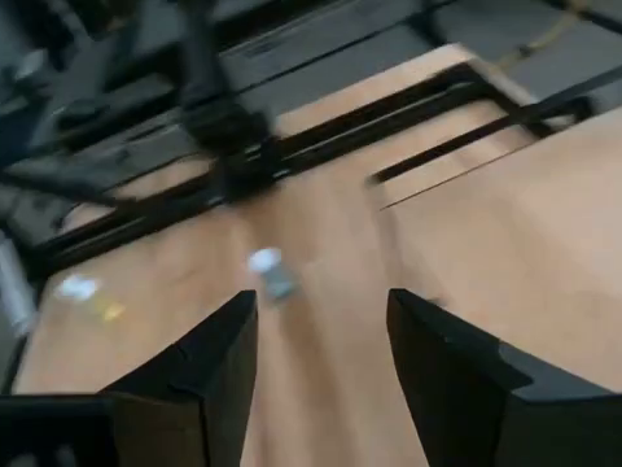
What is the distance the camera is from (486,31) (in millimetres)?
2376

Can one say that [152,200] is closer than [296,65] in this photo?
Yes

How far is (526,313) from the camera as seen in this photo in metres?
0.233

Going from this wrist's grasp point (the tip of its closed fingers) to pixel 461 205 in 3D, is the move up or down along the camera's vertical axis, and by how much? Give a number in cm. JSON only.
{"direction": "up", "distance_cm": 3.8}

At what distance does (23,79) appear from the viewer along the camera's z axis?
85.95 inches

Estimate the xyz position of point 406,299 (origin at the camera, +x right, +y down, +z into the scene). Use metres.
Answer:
(0.022, 0.015, 0.099)

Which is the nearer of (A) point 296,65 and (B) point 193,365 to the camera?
(B) point 193,365

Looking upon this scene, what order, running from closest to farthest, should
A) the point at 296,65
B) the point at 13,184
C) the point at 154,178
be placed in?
the point at 13,184 → the point at 154,178 → the point at 296,65

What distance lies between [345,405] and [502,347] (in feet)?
1.089

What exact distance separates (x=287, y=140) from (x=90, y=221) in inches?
14.49

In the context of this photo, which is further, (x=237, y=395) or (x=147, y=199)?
(x=147, y=199)

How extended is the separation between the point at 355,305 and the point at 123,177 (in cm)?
56.0

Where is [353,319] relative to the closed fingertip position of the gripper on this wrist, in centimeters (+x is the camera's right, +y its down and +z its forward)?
(3.8, 7.0, 32.5)

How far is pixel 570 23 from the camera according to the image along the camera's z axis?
2184 mm

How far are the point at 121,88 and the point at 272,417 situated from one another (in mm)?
866

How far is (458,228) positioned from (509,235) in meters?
0.031

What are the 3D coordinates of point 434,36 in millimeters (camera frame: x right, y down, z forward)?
(731, -1166, 2520)

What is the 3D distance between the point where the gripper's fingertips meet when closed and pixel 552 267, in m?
0.190

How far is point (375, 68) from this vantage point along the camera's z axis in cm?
247.5

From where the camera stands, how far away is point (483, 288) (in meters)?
0.250

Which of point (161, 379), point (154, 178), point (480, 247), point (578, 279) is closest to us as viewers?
point (161, 379)

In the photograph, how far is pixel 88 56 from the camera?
4.002ft

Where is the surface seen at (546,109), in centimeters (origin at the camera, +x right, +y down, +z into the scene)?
(28.5, -15.0, 52.1)

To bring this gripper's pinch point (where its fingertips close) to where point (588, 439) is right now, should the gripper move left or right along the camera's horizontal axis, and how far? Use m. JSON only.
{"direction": "right", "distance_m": 0.025}

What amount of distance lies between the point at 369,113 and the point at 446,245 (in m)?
0.424

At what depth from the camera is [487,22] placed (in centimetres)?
243.5

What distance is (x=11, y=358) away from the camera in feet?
1.802
